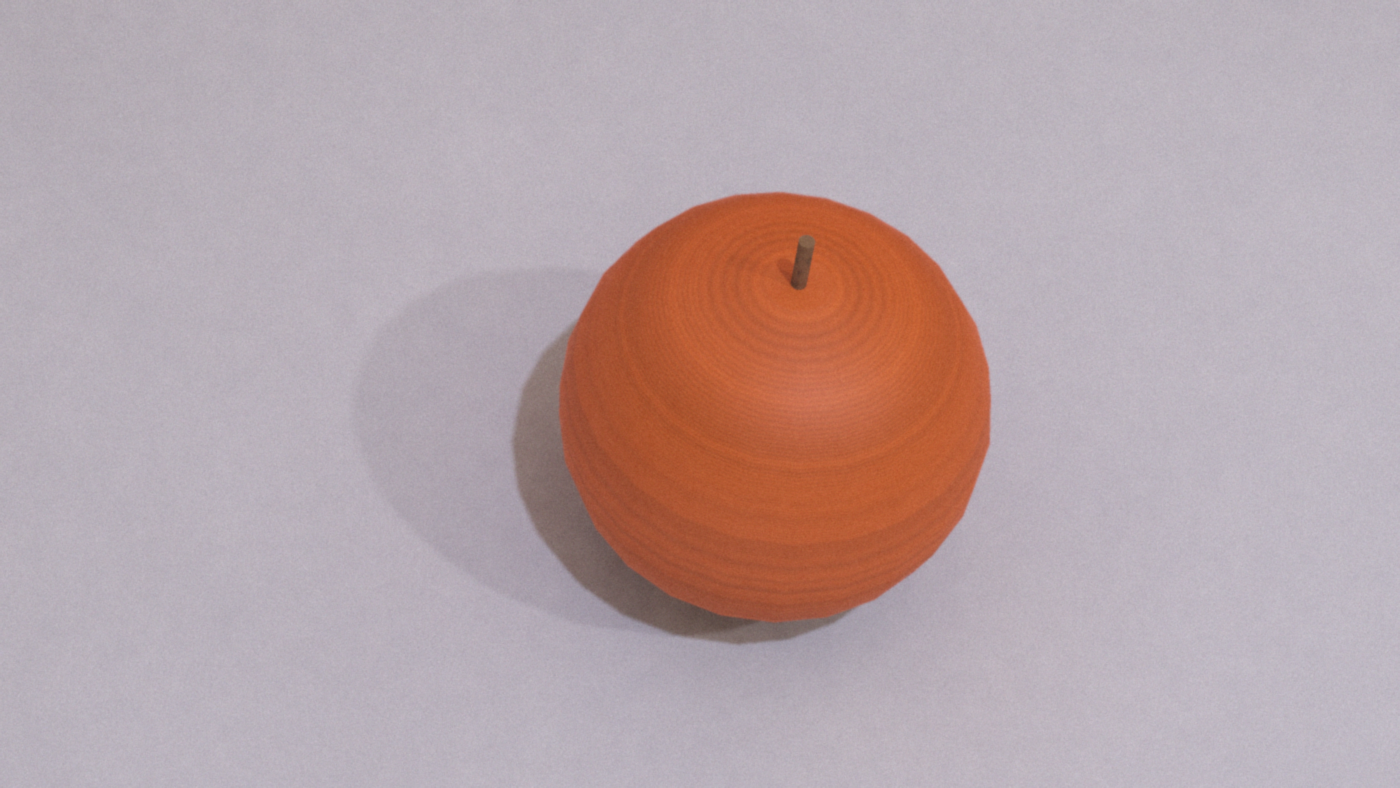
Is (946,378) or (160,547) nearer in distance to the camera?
(946,378)

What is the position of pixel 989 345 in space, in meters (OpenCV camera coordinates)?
(0.058, -0.010, 0.353)

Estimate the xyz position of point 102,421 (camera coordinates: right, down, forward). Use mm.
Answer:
(-110, 5, 327)

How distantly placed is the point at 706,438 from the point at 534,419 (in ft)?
0.248

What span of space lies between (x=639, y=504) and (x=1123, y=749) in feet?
0.321

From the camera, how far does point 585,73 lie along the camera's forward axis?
38.7 cm

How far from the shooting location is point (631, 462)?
27.3cm

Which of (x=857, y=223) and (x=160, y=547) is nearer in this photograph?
(x=857, y=223)

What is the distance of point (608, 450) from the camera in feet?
0.906

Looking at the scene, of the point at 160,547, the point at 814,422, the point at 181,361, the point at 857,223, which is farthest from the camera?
the point at 181,361

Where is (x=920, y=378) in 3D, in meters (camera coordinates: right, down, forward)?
(0.034, -0.002, 0.271)

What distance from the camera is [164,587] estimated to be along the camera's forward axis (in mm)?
309

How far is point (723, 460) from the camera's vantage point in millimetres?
266

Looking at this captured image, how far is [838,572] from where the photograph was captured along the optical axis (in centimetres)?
27.6

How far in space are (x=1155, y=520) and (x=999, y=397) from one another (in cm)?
3.8

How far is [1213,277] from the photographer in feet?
1.206

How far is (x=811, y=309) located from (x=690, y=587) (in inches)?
1.94

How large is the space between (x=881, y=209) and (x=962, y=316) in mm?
89

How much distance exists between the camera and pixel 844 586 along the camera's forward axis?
0.279m

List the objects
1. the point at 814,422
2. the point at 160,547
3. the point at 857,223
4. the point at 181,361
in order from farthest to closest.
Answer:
the point at 181,361
the point at 160,547
the point at 857,223
the point at 814,422

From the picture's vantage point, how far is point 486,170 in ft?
1.210

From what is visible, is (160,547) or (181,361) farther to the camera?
(181,361)
